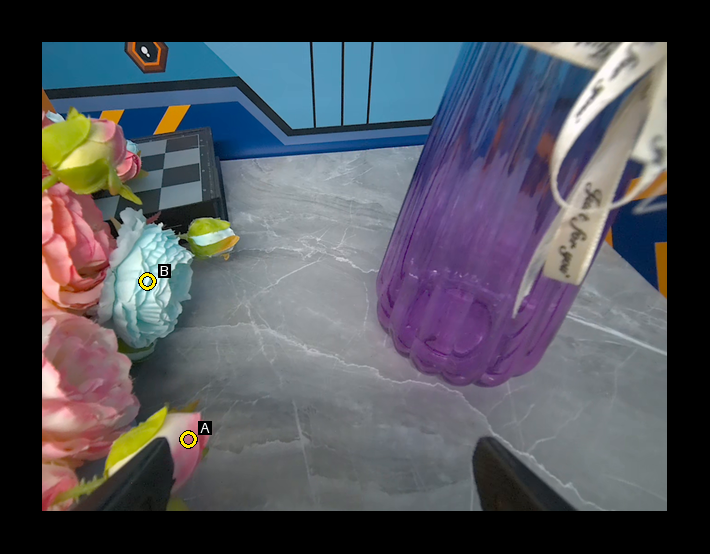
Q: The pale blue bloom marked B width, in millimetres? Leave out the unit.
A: 48
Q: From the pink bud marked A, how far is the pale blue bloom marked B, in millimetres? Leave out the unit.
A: 84
